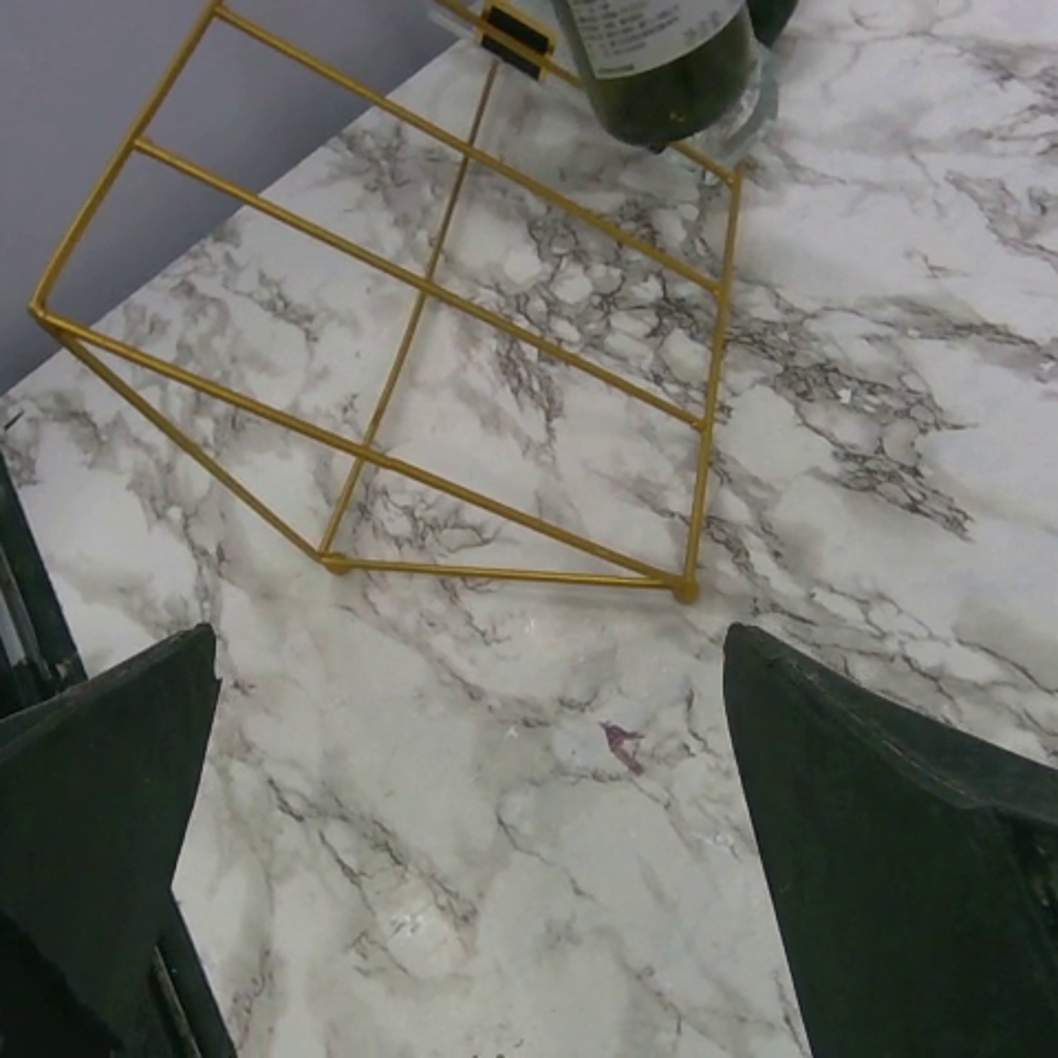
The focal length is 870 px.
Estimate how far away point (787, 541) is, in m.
0.39
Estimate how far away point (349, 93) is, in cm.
69.5
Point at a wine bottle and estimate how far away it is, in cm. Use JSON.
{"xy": [662, 65], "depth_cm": 33.9}
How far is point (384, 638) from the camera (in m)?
0.43
